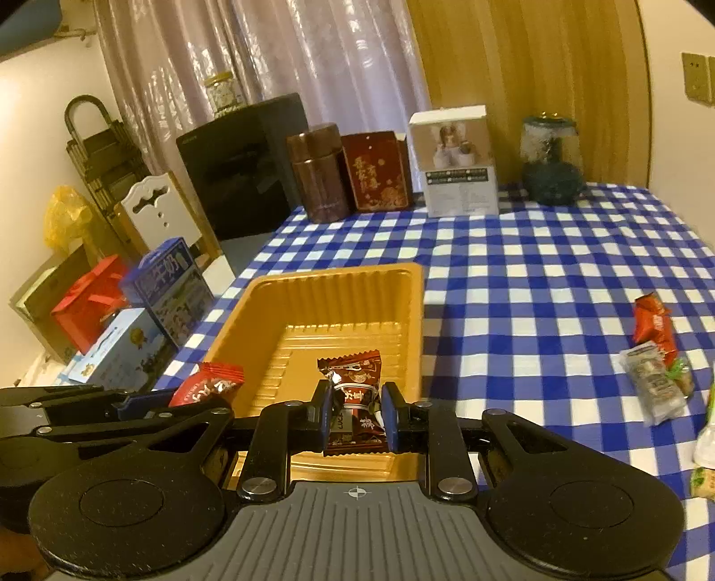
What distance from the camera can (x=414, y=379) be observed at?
0.246m

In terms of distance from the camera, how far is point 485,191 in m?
0.523

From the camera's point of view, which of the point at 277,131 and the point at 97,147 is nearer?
the point at 277,131

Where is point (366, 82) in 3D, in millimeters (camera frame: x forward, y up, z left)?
(1256, 1020, -47)

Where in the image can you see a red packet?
[652, 322]

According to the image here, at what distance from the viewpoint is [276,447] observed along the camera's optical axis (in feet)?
0.235

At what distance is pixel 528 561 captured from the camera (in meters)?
0.035

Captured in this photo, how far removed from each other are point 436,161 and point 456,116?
0.289 feet

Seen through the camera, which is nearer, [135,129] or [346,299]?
[346,299]

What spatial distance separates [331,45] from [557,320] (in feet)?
4.935

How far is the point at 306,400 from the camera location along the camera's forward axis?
33.3 cm

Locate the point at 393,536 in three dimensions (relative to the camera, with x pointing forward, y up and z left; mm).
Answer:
(45, -37, -6)

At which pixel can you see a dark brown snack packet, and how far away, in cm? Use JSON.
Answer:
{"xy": [352, 380], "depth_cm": 14.7}

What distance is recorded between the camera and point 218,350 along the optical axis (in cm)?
32.3

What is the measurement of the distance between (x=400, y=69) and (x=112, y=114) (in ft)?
6.241

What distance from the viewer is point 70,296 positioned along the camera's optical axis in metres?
0.851

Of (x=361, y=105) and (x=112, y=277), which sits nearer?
(x=112, y=277)

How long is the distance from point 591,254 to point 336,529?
19.86 inches

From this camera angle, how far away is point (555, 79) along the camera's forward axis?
1.482 ft
